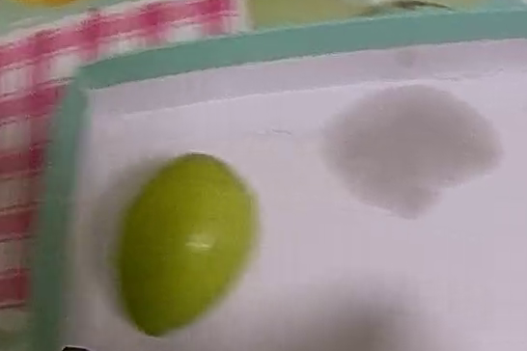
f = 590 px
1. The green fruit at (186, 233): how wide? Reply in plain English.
I'd put it at 1.9 in.
